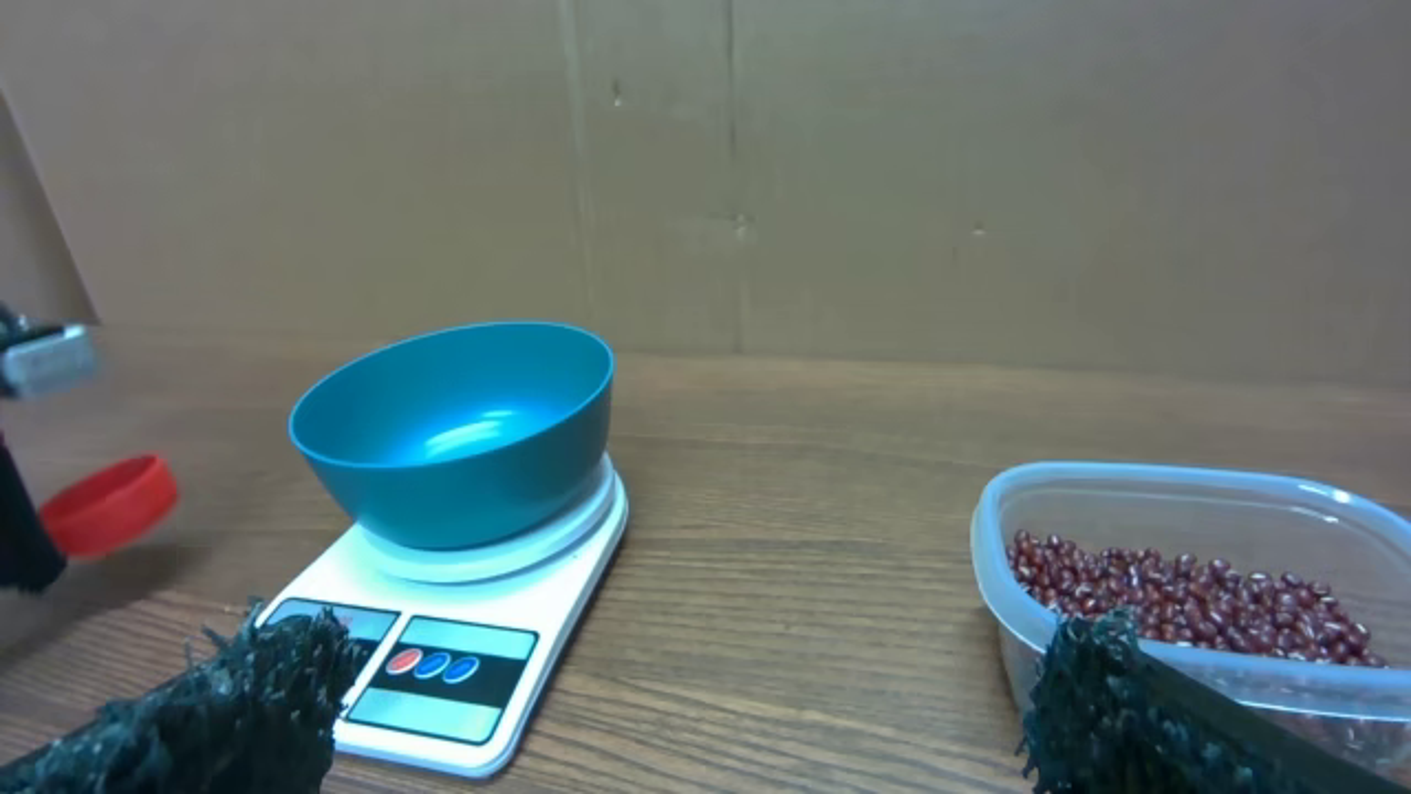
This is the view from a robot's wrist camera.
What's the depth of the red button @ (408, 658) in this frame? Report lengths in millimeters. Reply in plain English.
In this image, the depth of the red button @ (408, 658) is roughly 318 mm.
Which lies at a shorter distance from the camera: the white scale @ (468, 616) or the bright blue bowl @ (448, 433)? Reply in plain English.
Comparing the white scale @ (468, 616) with the bright blue bowl @ (448, 433), the nearer to the camera is the white scale.
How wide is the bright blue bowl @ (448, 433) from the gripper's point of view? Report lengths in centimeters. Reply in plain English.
The width of the bright blue bowl @ (448, 433) is 13.8 cm.
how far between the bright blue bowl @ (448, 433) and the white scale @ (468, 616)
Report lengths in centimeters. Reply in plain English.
Going straight from the bright blue bowl @ (448, 433) to the white scale @ (468, 616) covers 14.7 cm.
